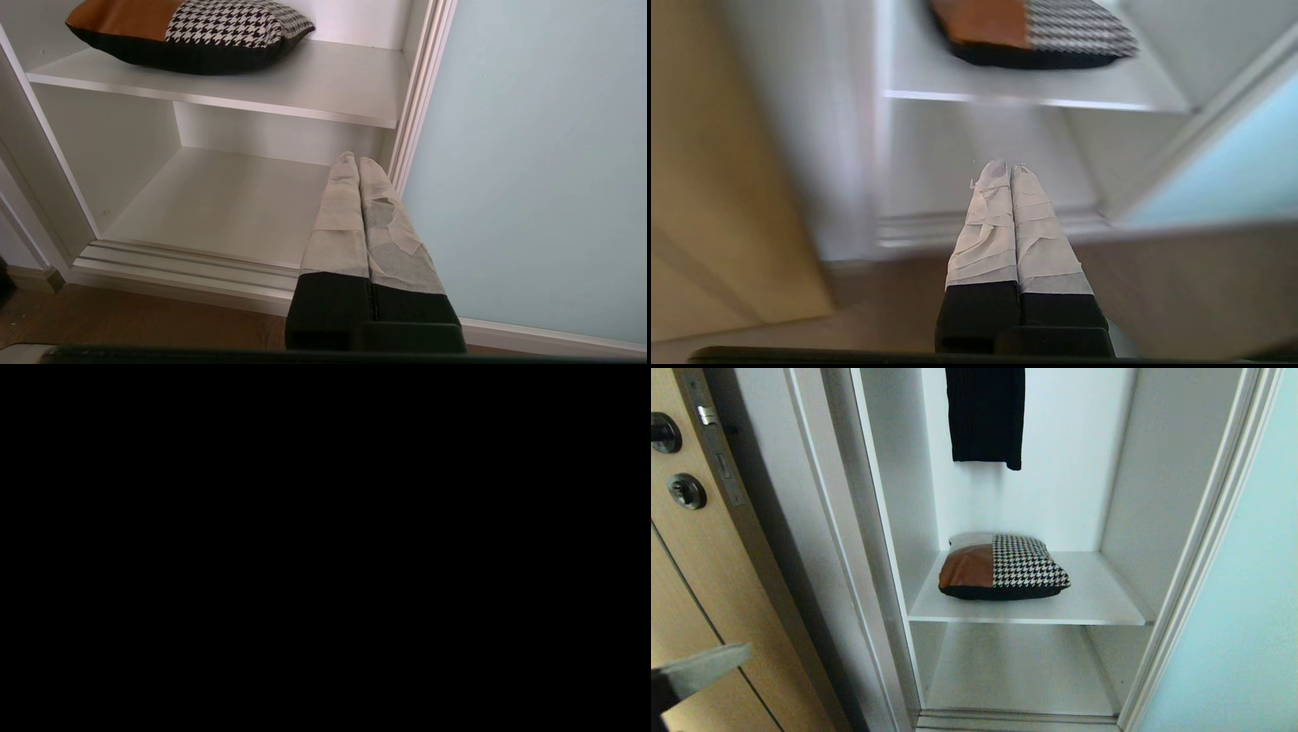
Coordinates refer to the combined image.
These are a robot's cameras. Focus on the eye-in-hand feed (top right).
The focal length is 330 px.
how far past pixel (761, 153) is the cushion located at (1030, 30), depth-wise
Options: 15 cm | 32 cm | 3 cm | 7 cm
=> 32 cm
how far past pixel (897, 35) is pixel (1277, 164), depth-wise
Options: 48 cm | 28 cm
=> 28 cm
how far past pixel (1099, 70) is pixel (1238, 282), depth-wise
Options: 43 cm | 84 cm | 22 cm
=> 43 cm
